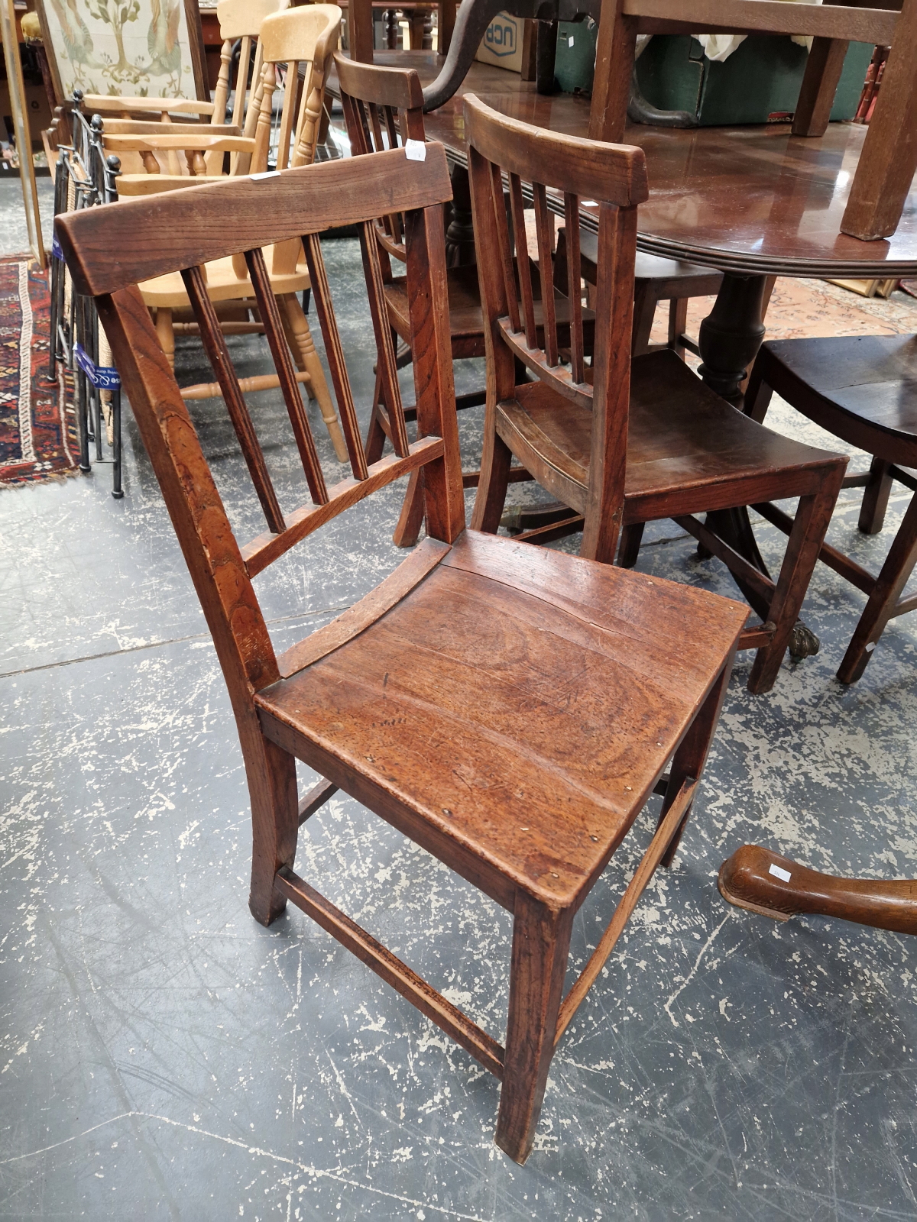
(1) Distance to the surface at (729, 995) exceeds distance to the chair seat at (509, 706) by how much? (in millimetres)
Solution: Close to 192 mm.
(2) Camera-to-surface at (422, 645) range? (in millimetres)
Solution: Estimated at 938 mm.
(3) Which lies at a shorter distance from the camera: the surface at (743, 302) or the surface at (454, 582)?
Solution: The surface at (454, 582) is nearer the lens.
(4) Work out how far the table leg at (727, 378) is from the camera's viewpoint. (in millimetres)
Solution: The depth is 1548 mm.
(5) How far away does the green painted box at (708, 79) sit from the point where this was shot? (in millimetres)
Solution: The camera is 1543 mm from the green painted box at (708, 79).
